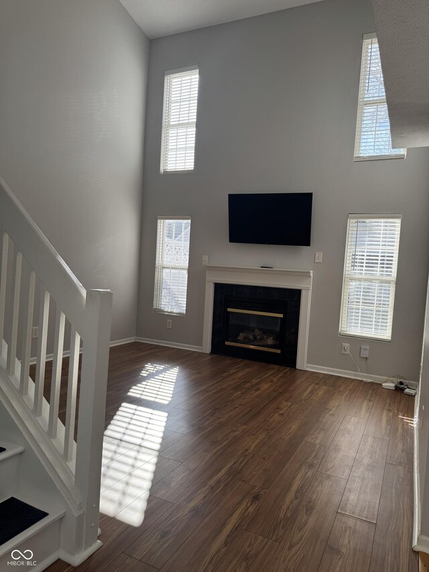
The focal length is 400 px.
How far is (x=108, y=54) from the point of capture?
5.25m

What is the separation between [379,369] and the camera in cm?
472

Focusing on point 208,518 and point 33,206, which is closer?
point 208,518

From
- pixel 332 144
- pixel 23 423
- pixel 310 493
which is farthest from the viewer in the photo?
pixel 332 144

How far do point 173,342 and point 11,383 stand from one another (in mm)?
4165

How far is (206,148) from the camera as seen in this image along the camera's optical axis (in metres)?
5.75

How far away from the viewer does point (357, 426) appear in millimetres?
3340

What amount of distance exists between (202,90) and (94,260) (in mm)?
2863

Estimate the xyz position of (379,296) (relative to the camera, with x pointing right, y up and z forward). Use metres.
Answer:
(1.93, -0.13, 4.74)

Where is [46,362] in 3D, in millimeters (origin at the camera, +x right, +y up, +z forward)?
(-1852, -843, 4465)

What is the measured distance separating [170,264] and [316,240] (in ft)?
7.18

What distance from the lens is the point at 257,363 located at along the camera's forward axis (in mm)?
5301

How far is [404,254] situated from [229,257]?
2198 millimetres

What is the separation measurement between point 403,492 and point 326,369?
8.74ft

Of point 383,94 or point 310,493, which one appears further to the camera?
point 383,94

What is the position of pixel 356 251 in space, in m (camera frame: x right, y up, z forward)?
(1.70, 0.42, 4.86)

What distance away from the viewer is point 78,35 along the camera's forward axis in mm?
4762

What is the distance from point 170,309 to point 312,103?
3389mm

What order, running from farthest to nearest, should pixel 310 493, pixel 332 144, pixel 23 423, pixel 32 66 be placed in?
pixel 332 144, pixel 32 66, pixel 310 493, pixel 23 423

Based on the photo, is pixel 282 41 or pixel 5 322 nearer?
pixel 5 322

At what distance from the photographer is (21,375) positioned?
1.88m

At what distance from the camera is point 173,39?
5.96 m

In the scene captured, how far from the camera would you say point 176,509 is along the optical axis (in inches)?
79.9
